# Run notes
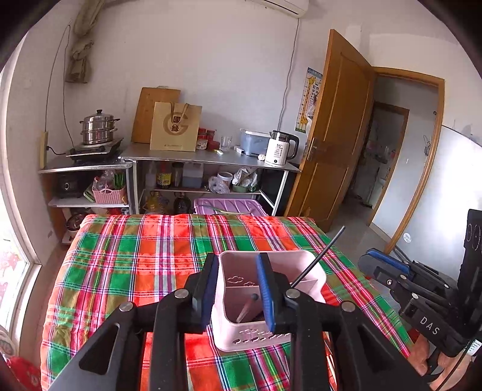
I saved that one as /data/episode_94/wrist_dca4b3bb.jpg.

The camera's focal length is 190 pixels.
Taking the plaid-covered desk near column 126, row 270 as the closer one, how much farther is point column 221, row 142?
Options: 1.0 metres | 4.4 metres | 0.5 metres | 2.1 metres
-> 1.0 metres
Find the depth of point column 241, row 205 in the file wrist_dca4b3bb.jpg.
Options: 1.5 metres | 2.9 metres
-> 1.5 metres
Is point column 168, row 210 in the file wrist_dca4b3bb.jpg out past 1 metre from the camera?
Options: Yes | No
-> Yes
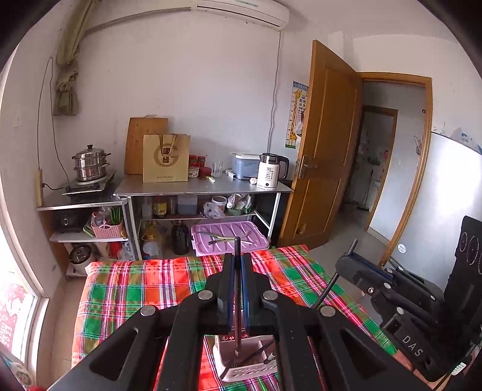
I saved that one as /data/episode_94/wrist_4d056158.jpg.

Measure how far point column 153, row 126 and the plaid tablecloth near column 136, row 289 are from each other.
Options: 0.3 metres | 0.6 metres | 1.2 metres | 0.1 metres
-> 1.2 metres
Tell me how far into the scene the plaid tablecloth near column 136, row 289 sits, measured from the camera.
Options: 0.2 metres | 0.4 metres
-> 0.4 metres
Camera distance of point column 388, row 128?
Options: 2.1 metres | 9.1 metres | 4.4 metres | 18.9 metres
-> 2.1 metres
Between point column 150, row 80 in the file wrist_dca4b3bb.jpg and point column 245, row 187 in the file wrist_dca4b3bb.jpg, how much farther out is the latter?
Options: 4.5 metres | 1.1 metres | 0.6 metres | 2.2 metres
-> 0.6 metres
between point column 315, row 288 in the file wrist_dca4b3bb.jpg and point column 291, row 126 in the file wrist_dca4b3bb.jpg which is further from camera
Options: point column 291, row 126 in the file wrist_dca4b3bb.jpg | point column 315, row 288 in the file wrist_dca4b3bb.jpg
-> point column 291, row 126 in the file wrist_dca4b3bb.jpg
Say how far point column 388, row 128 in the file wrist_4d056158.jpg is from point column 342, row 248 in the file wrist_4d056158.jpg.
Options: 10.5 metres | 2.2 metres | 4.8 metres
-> 2.2 metres
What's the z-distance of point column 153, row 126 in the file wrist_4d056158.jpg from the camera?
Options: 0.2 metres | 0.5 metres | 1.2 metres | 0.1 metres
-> 1.2 metres
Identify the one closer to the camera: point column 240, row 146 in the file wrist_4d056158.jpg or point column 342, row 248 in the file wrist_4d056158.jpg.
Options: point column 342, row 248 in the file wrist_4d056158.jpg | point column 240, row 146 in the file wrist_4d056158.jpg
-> point column 240, row 146 in the file wrist_4d056158.jpg
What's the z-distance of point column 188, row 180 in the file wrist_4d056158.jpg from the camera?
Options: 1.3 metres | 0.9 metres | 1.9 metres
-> 1.3 metres
